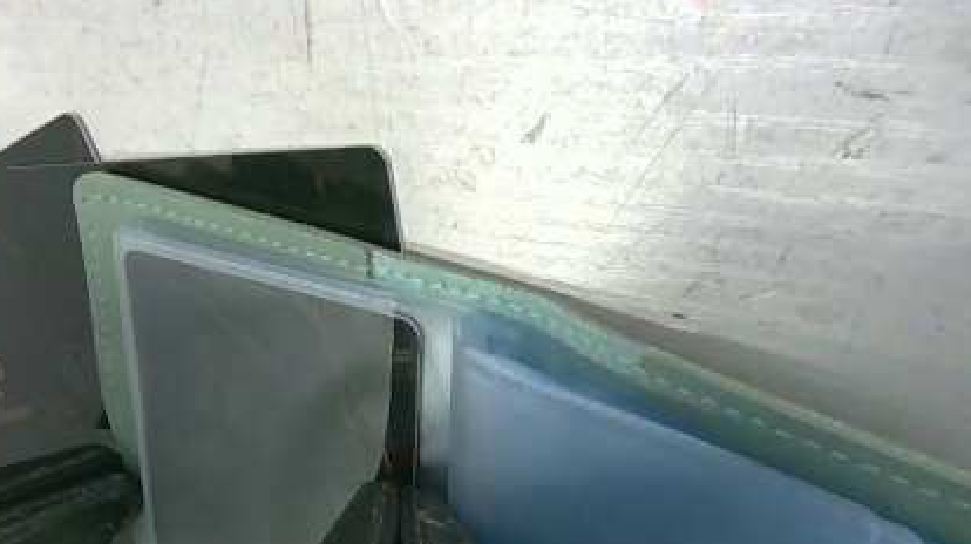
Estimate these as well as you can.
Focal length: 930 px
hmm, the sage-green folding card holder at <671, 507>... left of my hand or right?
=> Right.
